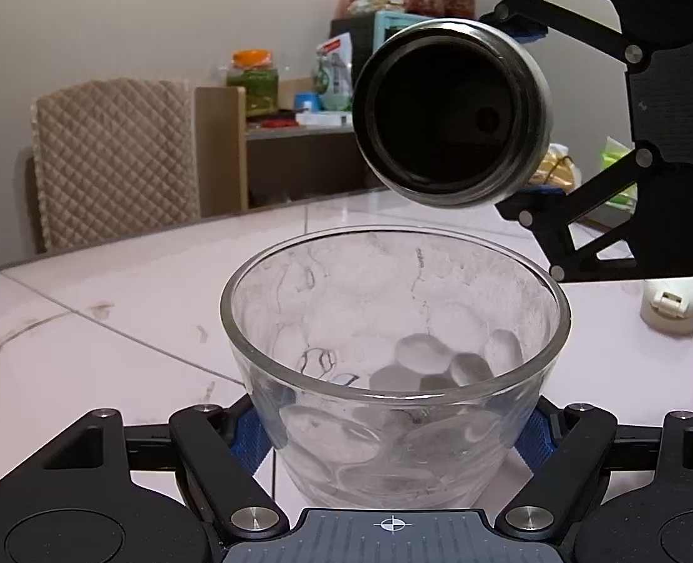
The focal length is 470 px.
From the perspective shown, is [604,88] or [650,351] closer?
[650,351]

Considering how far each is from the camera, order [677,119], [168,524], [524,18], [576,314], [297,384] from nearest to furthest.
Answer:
1. [168,524]
2. [297,384]
3. [677,119]
4. [524,18]
5. [576,314]

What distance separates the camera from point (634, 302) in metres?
0.381

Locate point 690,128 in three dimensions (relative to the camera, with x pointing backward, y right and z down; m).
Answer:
(-0.118, 0.113, -0.051)

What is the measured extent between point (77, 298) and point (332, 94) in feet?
3.402

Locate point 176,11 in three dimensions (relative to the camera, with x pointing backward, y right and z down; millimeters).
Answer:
(-1068, -485, -729)

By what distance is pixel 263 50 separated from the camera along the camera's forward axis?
1124 mm

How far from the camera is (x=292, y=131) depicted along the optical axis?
1.023 m

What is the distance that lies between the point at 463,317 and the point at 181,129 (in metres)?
1.129

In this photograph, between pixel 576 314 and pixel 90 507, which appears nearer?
pixel 90 507

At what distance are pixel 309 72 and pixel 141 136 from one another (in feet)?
1.861

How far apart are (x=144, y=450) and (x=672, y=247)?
172mm

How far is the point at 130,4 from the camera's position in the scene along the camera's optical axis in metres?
0.994

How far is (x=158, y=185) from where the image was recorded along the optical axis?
3.620ft

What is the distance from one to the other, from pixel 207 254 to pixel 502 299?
1.291 feet

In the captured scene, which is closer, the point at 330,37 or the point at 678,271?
the point at 678,271

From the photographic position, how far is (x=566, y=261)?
0.563 feet

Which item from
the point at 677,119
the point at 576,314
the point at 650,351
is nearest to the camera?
the point at 677,119

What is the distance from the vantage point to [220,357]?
0.314 m

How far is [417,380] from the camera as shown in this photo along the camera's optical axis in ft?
0.527

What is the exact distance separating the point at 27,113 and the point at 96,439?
126.7 cm

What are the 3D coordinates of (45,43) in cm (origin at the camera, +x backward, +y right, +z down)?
(-91.2, -80.5, -60.2)

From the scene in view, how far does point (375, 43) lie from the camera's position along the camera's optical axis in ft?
3.698
